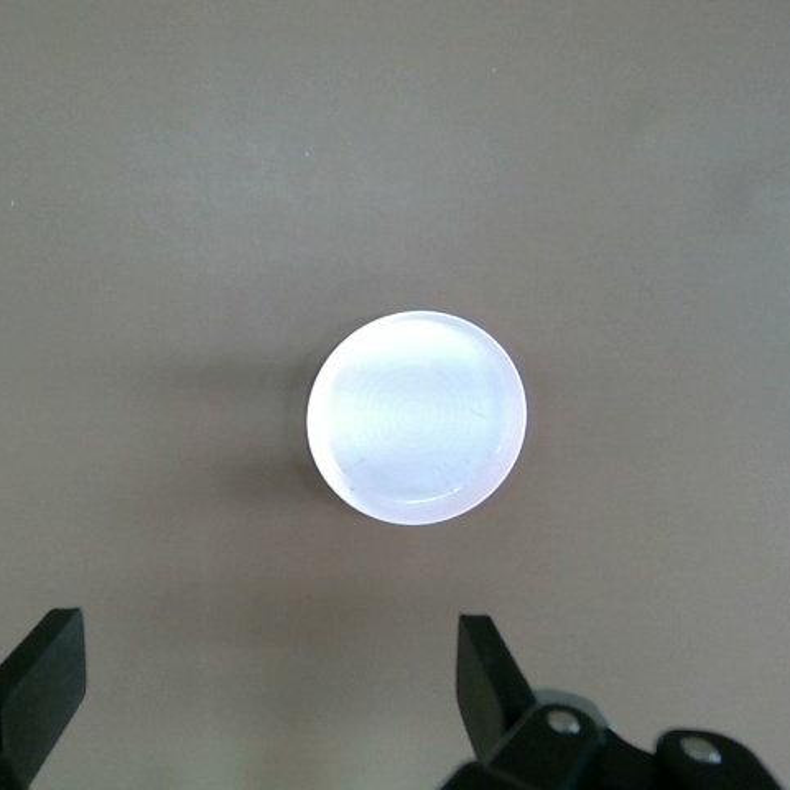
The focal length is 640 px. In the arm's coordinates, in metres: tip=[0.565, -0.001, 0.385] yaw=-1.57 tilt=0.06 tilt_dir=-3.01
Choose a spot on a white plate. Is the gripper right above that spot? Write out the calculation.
White plate: at (418, 399)
Spot straight below the gripper: (297, 387)
Offset right in the picture ≈ 0.103 m
Offset up in the picture ≈ -0.011 m
Picture right, in the arm's axes = (cos(yaw), sin(yaw)) = (cos(-1.57), sin(-1.57)) = (0.001, -1.000)
Picture up, in the arm's axes = (-sin(yaw), cos(yaw)) = (1.000, 0.001)
Move = offset right × picture right + offset up × picture up = 0.103 × (0.001, -1.000) + (-0.011) × (1.000, 0.001) = (-0.011, -0.103) m
New position = tip + move = (0.565, -0.001) + (-0.011, -0.103) = (0.554, -0.104) m
Distance to move = √((-0.011)² + (-0.103)²) = 0.104 m
Lined up (within 0.02 m)? 0.104 ≥ 0.02, so no
